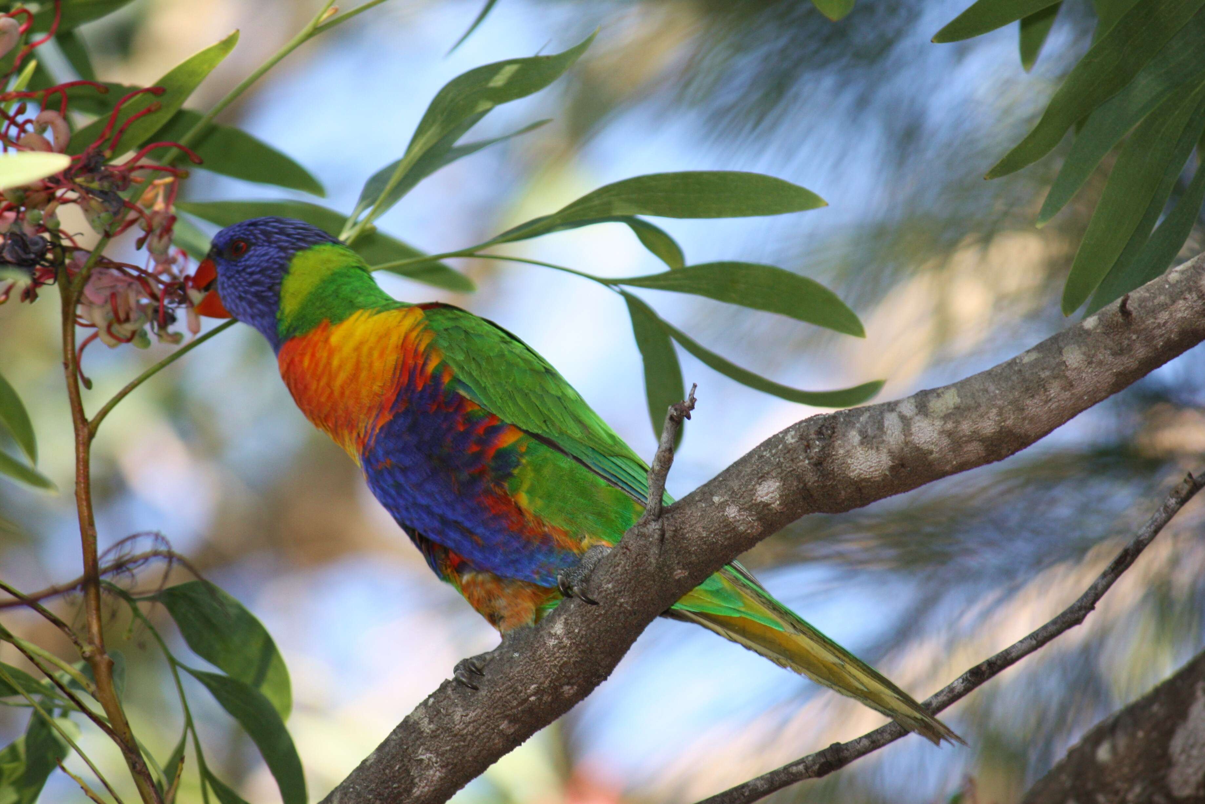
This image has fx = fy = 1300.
the rainbow lorikeet width across: 6.8 centimeters
the rainbow lorikeet range from camera: 39.7 centimeters
the rainbow lorikeet estimated length: 27.0 centimeters
